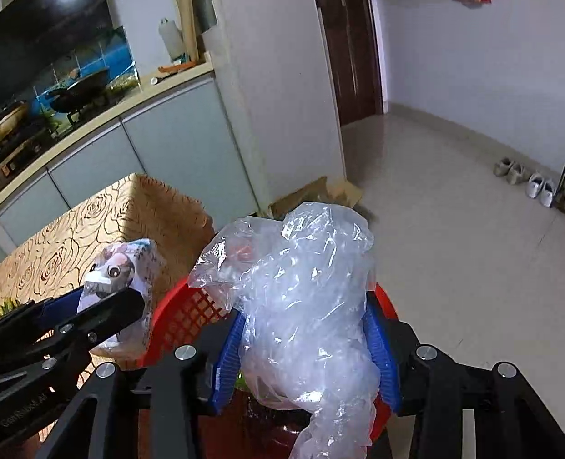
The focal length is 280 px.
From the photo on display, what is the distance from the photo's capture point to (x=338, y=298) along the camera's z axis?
9.8 centimetres

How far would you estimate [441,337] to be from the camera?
2.453 feet

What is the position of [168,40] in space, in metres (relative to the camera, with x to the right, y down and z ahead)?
(-0.617, -0.976, 1.132)

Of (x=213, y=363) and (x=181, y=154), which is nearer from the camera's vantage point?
(x=213, y=363)

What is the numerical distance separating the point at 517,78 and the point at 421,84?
2.558 ft

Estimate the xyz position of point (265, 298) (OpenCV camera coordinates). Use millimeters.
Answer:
(-7, 26, 105)

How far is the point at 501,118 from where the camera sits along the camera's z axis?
47.48 inches

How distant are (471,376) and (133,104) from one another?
1109mm

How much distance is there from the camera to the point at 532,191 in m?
1.011

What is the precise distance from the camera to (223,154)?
1.126 meters

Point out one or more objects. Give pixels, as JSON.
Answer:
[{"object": "crumpled clear plastic bag", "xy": [301, 297]}]

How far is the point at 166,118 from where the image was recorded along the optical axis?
932 millimetres

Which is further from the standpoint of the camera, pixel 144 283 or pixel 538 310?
pixel 538 310

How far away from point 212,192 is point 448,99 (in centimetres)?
163.6

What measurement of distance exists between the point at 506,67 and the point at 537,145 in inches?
19.11

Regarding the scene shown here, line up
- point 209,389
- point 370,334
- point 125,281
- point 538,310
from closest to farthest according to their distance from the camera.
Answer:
point 209,389, point 370,334, point 125,281, point 538,310

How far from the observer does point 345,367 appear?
8.3 cm

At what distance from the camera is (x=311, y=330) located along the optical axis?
0.096 m
